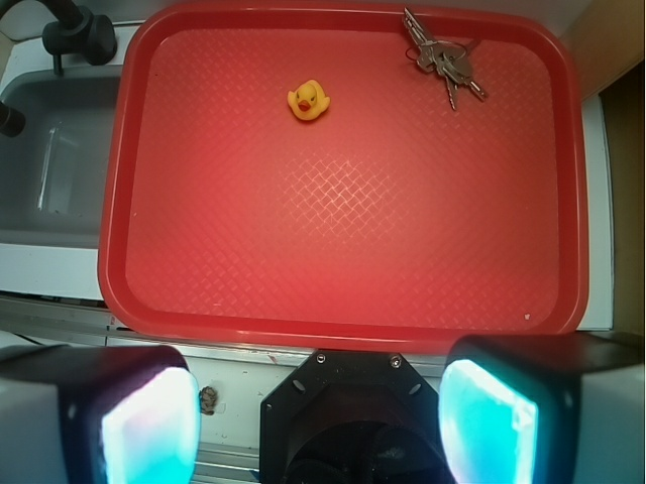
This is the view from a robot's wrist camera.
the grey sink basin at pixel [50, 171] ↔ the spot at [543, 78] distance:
18.5 inches
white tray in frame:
False
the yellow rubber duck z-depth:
10.8 inches
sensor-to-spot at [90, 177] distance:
11.9 inches
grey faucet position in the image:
[70, 30]
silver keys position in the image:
[442, 59]
